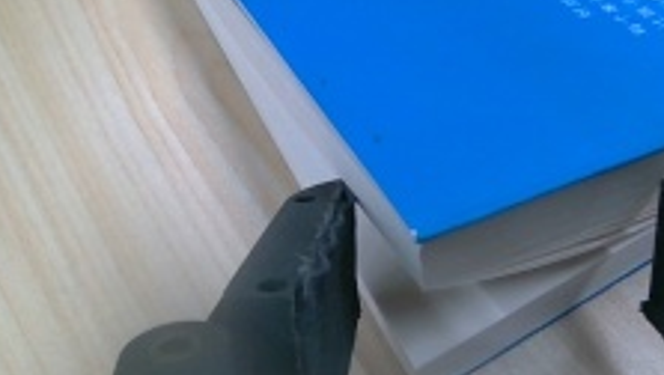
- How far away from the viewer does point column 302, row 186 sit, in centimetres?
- 14.2 cm
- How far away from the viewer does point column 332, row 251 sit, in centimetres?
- 8.3 cm
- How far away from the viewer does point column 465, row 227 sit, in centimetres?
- 7.9 cm
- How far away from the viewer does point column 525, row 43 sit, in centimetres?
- 9.6 cm
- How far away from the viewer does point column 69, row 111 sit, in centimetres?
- 16.4 cm
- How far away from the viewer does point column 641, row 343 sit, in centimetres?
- 11.8 cm
